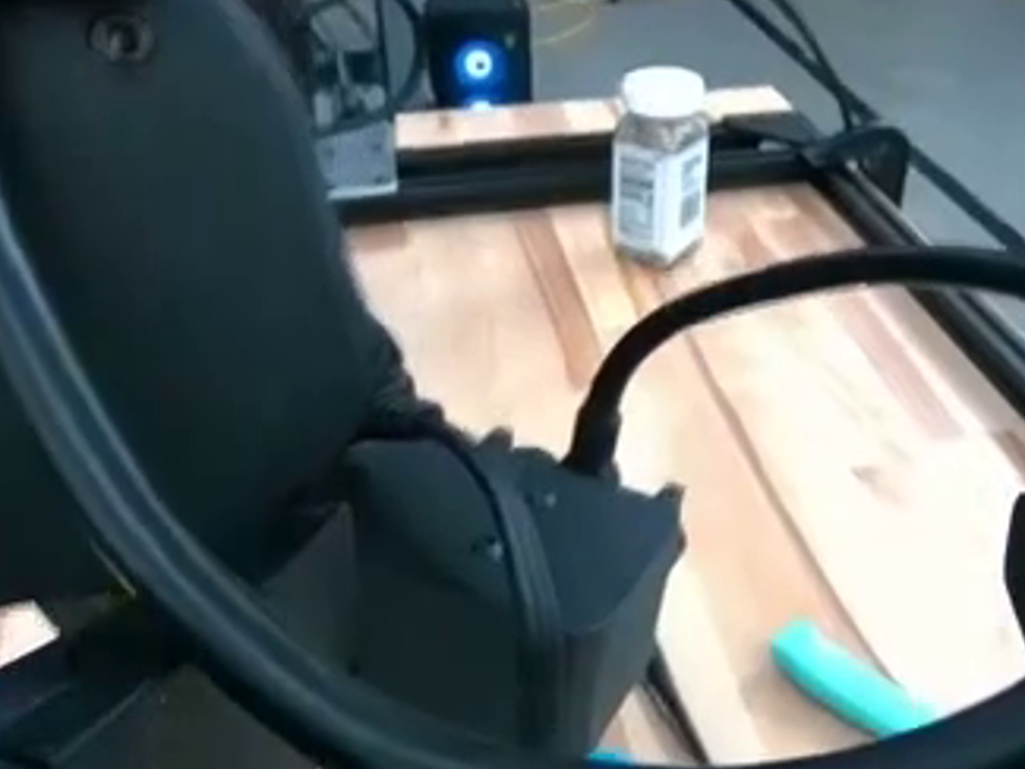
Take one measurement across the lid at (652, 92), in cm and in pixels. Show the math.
Actual span ≈ 4.6 cm
Edge pixels: (622, 92), (704, 92)
Span in the image = 704 − 622 = 82 px
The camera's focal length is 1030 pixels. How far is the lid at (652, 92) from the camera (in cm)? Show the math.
Depth = focal length × actual span ÷ span in the image = 1030 × 4.6 ÷ 82 = 57.8 cm
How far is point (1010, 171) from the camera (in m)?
2.810
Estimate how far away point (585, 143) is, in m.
0.728
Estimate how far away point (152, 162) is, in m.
0.093
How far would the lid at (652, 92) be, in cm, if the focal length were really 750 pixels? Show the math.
Depth = focal length × actual span ÷ span in the image = 750 × 4.6 ÷ 82 = 42.1 cm
